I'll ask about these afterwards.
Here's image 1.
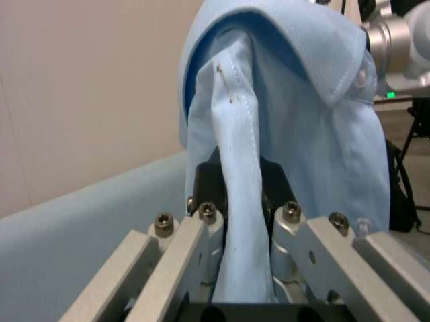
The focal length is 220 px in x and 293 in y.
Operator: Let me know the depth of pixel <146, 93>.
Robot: 74.6 cm
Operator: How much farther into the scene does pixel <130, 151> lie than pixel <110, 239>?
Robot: 17.5 cm
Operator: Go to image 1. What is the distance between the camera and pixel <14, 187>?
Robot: 52.4 cm
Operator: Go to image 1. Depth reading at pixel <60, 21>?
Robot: 55.5 cm
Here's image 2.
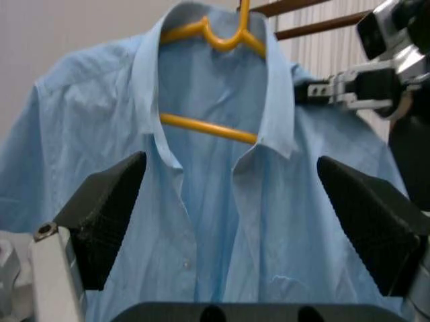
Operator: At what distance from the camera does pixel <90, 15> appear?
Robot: 57.4 cm
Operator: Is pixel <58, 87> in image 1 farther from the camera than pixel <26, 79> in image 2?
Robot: yes
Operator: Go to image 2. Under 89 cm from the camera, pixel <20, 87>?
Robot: yes
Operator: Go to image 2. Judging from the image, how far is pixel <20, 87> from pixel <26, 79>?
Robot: 1.9 cm
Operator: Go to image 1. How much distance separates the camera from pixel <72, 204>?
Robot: 49.4 cm
